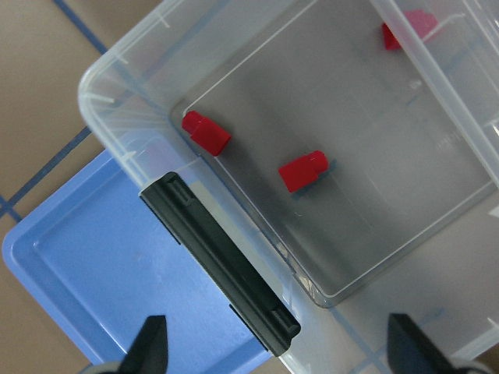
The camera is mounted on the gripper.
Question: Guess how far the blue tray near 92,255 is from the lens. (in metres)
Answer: Close to 0.481 metres.

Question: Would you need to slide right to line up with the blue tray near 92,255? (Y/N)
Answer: N

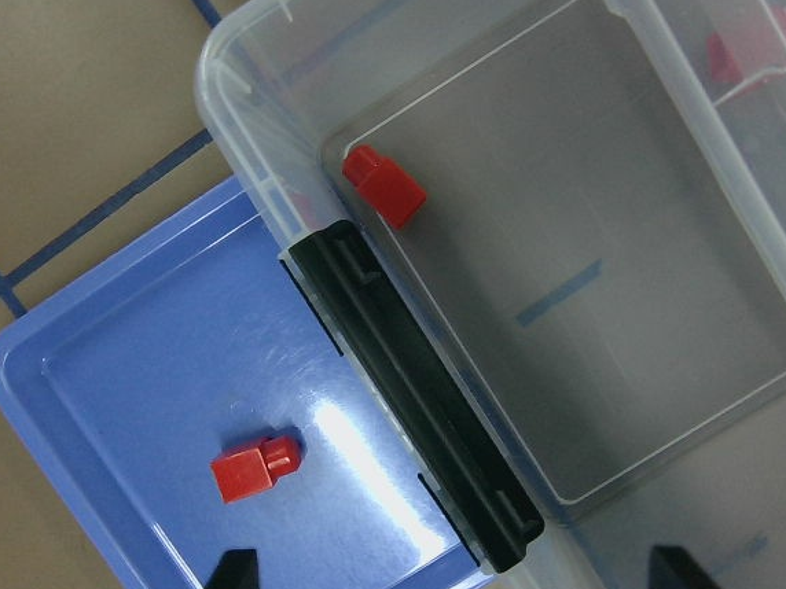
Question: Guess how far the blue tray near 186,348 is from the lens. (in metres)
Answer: Close to 0.465 metres.

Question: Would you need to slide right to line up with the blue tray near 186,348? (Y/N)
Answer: N

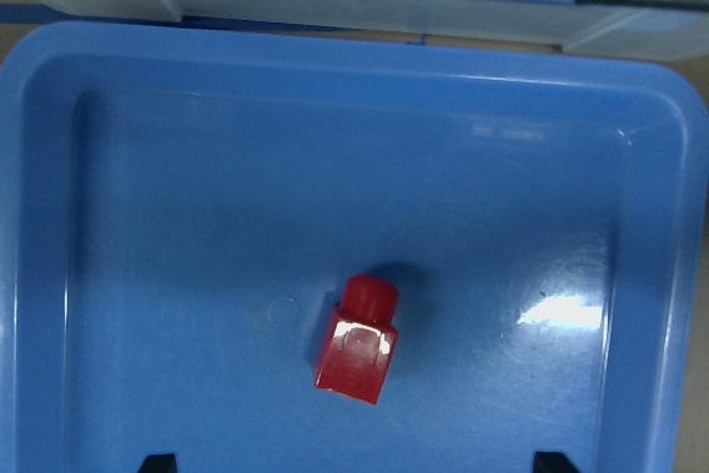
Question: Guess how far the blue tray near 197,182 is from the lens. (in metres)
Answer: Close to 0.292 metres.

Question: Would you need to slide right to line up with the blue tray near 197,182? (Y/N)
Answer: N

